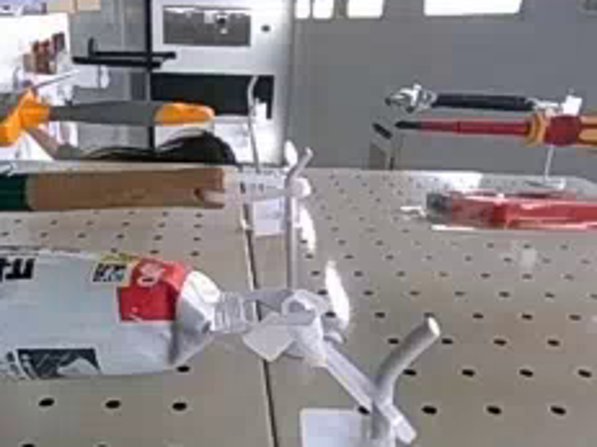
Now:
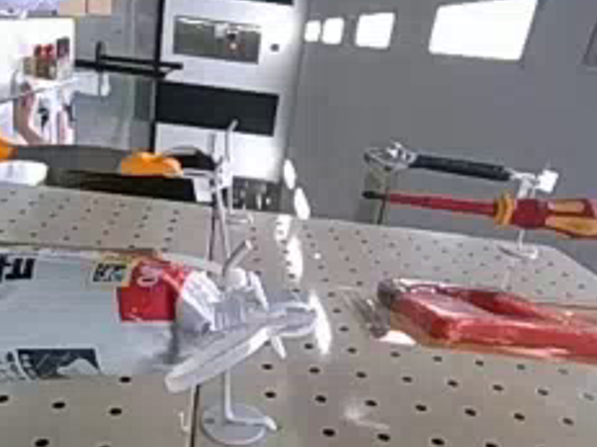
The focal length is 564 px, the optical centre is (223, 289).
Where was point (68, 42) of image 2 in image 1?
[64, 37]
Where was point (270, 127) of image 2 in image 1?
[267, 109]
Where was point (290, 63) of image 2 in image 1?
[283, 42]
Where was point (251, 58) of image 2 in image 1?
[243, 41]
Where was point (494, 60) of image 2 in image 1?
[492, 16]
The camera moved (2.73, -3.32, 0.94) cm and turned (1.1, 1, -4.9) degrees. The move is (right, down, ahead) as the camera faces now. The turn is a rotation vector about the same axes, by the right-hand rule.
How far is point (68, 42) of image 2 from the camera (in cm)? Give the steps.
Same point in image 1: (64, 37)
Lens distortion: small
Without the rotation = (64, 37) rotated by (-1.1, -1, 4.9) degrees = (76, 36)
Shift in x = 76 - 68 = 8 px, too small to triangulate
Depth by eye ≈ 229.9 cm
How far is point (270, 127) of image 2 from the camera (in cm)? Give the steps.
Same point in image 1: (267, 109)
Lens distortion: small
Without the rotation = (267, 109) rotated by (-1.1, -1, 4.9) degrees = (272, 125)
Shift in x = 272 - 270 = 2 px, too small to triangulate
Depth by eye ≈ 597.1 cm
